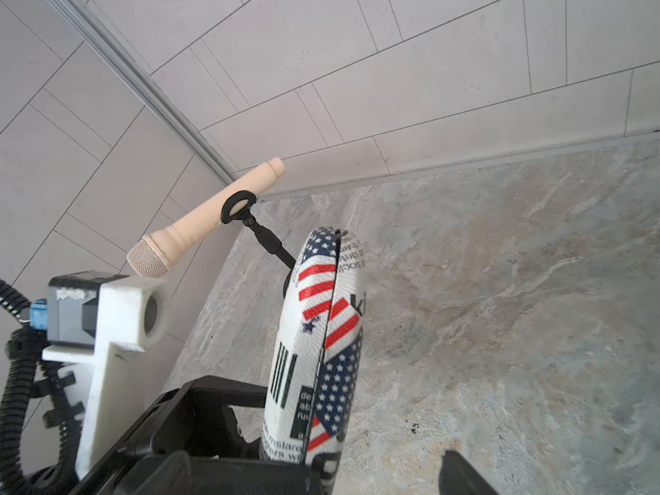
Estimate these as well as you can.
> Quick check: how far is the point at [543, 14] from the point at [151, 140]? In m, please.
0.708 meters
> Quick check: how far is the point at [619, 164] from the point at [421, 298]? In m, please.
0.282 meters
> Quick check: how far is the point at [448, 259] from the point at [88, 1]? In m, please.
0.733 meters
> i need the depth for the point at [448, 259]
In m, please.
0.491 meters
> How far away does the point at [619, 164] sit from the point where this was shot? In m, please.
0.445 meters
